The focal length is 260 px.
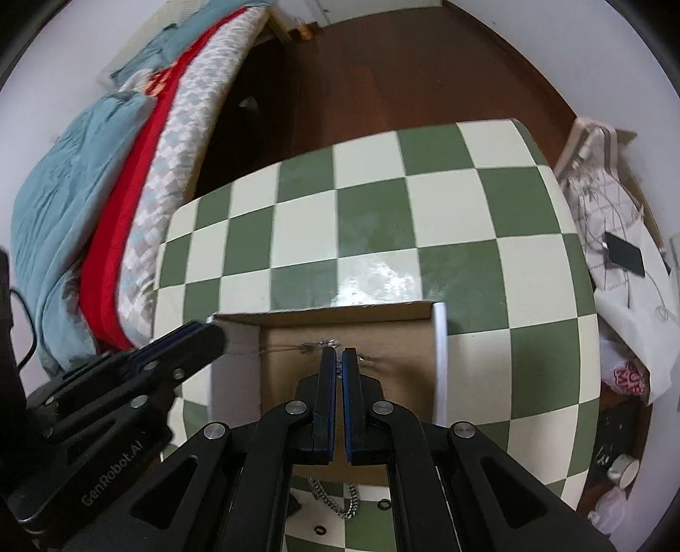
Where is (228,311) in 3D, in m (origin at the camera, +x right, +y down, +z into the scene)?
(-0.128, 0.027, 0.286)

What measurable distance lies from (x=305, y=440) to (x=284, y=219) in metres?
0.254

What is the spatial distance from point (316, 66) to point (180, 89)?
34.27 inches

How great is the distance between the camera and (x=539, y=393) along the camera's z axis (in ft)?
0.535

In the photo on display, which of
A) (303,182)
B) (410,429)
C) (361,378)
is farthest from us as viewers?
(303,182)

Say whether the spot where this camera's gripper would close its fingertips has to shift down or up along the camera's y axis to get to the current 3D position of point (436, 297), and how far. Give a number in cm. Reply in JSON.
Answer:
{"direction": "up", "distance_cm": 2.8}

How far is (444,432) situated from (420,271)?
0.559 ft

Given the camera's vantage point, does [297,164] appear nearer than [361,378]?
No

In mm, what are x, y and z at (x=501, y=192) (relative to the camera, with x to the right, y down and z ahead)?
(160, -94, 209)

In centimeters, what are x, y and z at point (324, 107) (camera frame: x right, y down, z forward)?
(-5.8, -76.9, 92.2)

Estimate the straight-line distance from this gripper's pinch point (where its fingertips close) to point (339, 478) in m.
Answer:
0.094

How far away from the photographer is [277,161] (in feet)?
3.036

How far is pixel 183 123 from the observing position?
18.84 inches

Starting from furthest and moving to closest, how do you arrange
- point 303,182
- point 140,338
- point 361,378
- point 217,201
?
point 140,338 > point 217,201 > point 303,182 > point 361,378

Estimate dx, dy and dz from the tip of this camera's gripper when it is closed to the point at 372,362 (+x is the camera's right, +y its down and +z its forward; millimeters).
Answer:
(29, 28, 90)

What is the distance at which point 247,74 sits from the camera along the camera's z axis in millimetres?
1266

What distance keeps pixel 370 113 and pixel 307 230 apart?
844 millimetres

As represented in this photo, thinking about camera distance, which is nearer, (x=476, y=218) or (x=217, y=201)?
(x=476, y=218)

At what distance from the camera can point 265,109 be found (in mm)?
1060

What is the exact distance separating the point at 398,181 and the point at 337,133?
77.6 centimetres

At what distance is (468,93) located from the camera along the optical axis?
721 mm

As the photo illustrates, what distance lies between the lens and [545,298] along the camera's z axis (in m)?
0.178

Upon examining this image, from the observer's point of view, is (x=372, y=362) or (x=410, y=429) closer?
(x=410, y=429)

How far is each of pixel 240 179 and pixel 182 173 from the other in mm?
257

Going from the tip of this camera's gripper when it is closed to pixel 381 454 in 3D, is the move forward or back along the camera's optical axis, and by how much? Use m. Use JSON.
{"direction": "back", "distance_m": 0.065}

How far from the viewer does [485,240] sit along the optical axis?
208mm

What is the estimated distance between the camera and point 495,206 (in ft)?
0.686
